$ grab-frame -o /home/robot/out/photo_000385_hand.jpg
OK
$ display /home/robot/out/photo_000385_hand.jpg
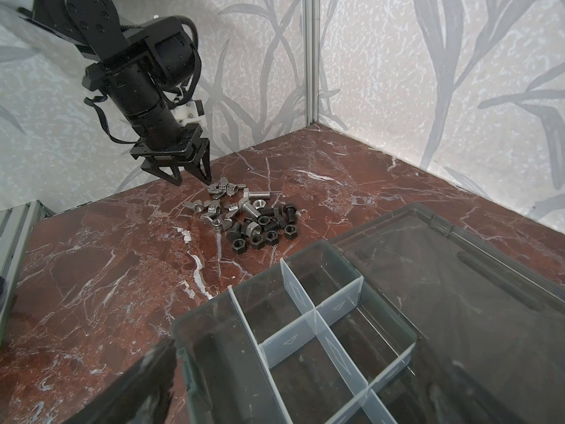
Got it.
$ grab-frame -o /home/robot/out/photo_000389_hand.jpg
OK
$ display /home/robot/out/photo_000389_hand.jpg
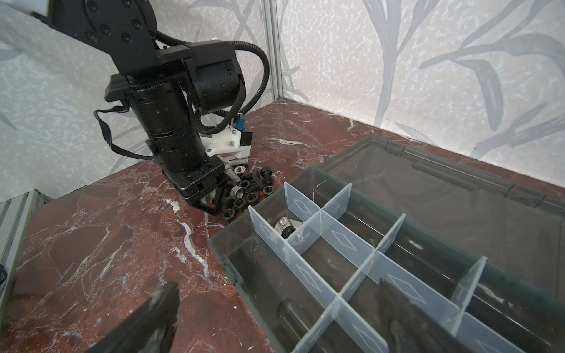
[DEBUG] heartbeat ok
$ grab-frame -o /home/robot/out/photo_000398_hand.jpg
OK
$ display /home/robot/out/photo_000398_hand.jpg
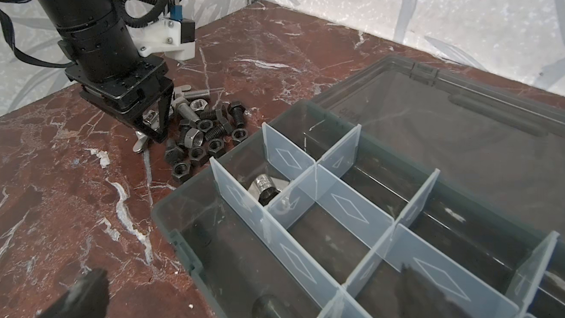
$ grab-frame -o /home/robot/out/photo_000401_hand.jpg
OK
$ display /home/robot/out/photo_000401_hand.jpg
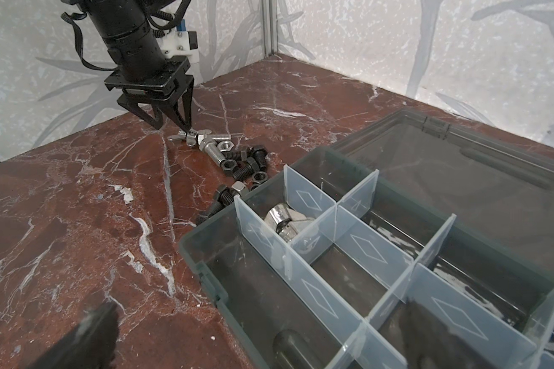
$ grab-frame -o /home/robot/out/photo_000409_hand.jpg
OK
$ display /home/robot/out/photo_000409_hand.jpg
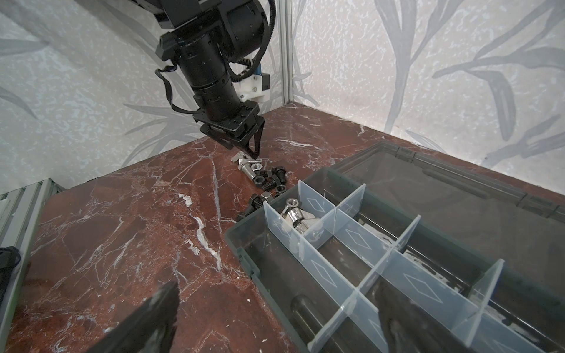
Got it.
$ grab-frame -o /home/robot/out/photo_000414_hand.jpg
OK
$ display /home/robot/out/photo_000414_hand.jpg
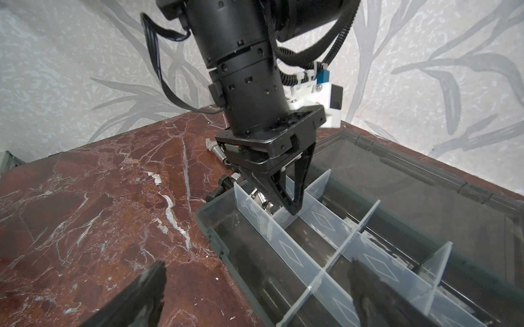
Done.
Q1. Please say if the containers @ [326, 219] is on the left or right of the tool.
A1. right

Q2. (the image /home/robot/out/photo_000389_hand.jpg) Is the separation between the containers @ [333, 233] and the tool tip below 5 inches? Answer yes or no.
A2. No.

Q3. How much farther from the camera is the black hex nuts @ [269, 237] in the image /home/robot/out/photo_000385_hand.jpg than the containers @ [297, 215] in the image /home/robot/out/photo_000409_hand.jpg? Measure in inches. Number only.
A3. 4.2

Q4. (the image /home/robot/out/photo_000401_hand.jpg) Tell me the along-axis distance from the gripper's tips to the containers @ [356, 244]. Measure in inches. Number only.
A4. 5.3

